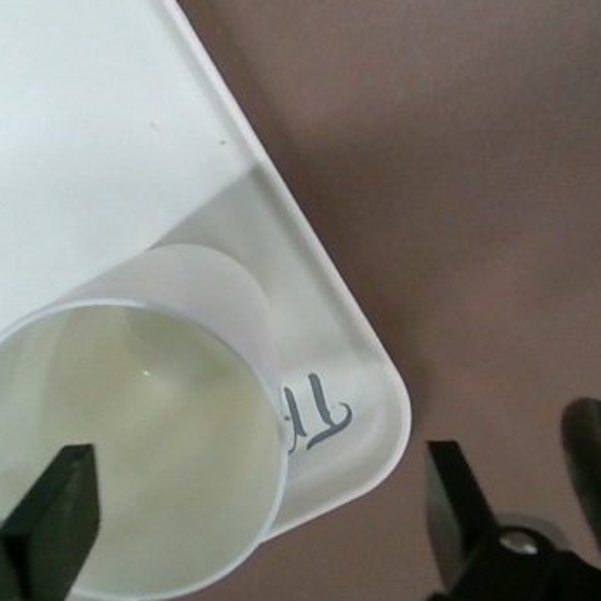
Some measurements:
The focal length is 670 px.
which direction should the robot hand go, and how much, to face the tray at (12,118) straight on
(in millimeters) Left: 82 mm, up: 85 mm.
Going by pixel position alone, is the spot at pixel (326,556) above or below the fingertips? Below.
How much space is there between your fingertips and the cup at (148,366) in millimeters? 80 mm.
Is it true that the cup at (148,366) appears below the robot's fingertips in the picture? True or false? False.
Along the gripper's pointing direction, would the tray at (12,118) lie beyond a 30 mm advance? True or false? True.
